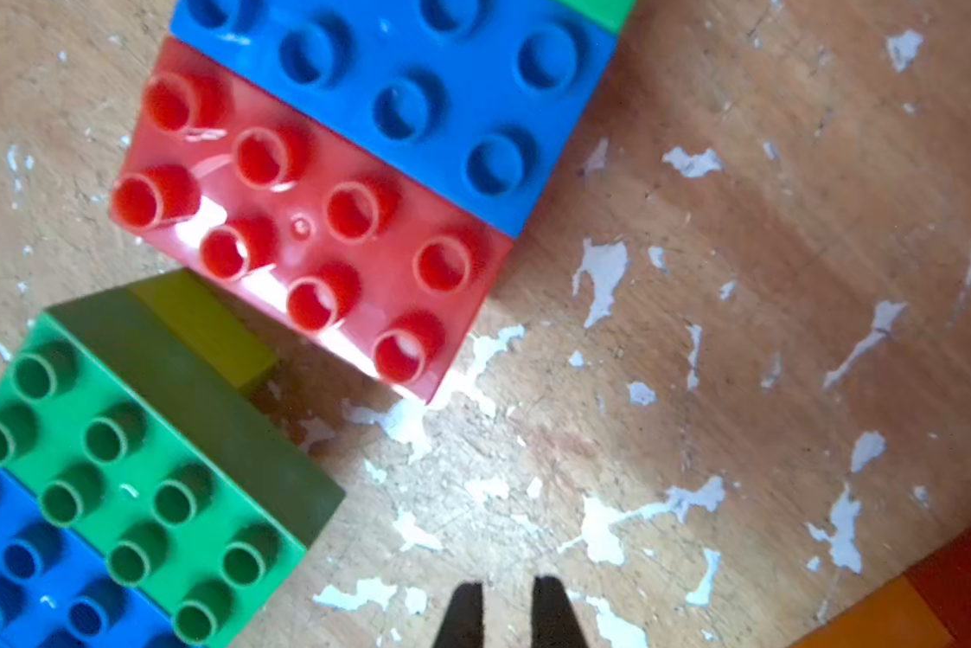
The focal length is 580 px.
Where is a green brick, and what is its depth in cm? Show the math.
Pixel: (115, 422)
Opposite edges: (23, 347), (284, 579)
Size in the image = √((284 - 23)² + (579 - 347)²) = 349 px
Physical size ≈ 6.1 cm
Depth = focal length × physical size / size in the image = 580 × 6.1 / 349 = 10.1 cm
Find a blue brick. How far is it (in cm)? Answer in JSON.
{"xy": [420, 51], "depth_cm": 9.6}
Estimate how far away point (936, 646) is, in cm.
11.6
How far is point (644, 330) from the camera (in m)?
0.134
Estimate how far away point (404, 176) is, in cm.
10.2
